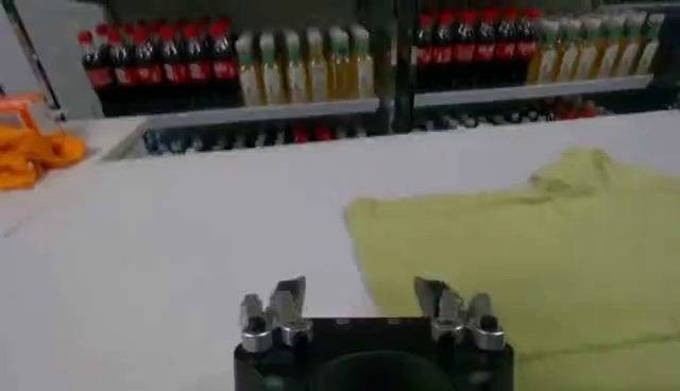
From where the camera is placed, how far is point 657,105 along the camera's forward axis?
1.256 m

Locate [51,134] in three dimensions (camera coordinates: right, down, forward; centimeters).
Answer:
(-55.6, -12.6, 66.7)

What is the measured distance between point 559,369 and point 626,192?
331 millimetres

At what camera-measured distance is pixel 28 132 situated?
614 millimetres

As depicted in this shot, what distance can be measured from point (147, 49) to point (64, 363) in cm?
99.3

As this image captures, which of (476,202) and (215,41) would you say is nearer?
(476,202)

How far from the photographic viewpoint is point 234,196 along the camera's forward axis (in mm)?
495

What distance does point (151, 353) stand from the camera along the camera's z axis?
0.280m

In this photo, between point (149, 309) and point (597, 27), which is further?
point (597, 27)

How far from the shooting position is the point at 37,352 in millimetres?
285

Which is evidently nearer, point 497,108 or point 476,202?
point 476,202

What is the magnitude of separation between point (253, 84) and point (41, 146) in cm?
60.0

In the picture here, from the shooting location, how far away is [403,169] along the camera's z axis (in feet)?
1.795

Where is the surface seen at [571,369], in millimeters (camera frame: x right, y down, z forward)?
(169, 124, 255)

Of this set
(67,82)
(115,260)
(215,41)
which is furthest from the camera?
(67,82)

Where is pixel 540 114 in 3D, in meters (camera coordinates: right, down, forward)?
(0.782, -0.337, 1.367)

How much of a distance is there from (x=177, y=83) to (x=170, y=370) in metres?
0.997

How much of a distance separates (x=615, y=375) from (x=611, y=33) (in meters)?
1.340

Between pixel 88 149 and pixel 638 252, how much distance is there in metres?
0.878

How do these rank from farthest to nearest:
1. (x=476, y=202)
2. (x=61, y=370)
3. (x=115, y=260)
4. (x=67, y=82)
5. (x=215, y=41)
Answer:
(x=67, y=82), (x=215, y=41), (x=476, y=202), (x=115, y=260), (x=61, y=370)

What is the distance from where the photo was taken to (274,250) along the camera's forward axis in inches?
15.31

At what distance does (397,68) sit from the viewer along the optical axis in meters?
1.018

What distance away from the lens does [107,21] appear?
1.222 metres
